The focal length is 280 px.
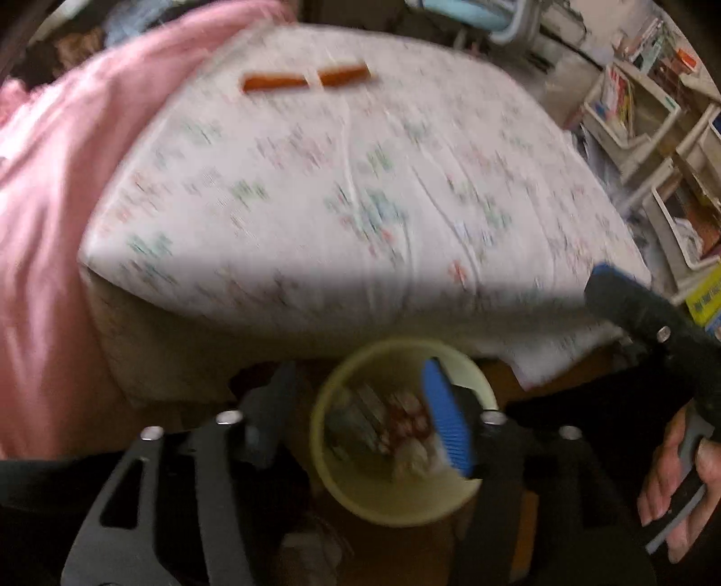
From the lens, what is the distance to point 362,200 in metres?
0.149

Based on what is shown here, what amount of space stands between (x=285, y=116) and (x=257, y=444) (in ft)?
0.702

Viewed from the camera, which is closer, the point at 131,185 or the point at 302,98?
the point at 131,185

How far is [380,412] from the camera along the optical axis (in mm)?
437

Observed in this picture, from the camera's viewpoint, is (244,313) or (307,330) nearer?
(244,313)

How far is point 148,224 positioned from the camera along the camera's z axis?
0.120 metres

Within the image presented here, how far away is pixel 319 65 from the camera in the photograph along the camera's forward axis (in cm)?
24.1

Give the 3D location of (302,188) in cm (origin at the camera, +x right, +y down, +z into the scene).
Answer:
(-3.2, -5.9, 14.7)

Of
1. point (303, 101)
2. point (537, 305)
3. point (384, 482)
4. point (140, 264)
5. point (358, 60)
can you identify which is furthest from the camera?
point (384, 482)

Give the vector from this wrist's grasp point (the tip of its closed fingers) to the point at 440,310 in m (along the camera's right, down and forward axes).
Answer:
(0.048, -0.025, 0.027)

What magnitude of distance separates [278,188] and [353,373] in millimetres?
213

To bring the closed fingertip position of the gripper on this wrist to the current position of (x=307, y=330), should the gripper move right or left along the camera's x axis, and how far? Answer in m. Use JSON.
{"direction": "left", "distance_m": 0.034}

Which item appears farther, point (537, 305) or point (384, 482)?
point (384, 482)

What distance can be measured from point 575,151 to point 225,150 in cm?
42.5

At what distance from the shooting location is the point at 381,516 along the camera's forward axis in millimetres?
217

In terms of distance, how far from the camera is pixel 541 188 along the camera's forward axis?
19.4 cm

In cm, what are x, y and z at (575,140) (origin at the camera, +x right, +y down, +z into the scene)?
(74.7, -52.7, 62.7)

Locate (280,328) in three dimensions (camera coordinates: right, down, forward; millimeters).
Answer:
(-51, 23, 178)

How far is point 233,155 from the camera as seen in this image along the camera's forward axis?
152 mm

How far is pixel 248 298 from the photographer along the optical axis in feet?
0.470

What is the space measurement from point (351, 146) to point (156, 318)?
0.649 feet

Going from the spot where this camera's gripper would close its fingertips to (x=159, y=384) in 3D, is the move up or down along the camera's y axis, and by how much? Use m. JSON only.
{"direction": "down", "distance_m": 0.043}

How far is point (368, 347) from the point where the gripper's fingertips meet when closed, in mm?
168

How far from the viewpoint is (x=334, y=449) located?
1.371 ft

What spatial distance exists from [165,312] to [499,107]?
43.2cm

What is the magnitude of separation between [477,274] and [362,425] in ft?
1.171

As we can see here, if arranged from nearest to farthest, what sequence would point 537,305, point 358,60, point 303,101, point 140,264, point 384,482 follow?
point 140,264
point 537,305
point 303,101
point 358,60
point 384,482
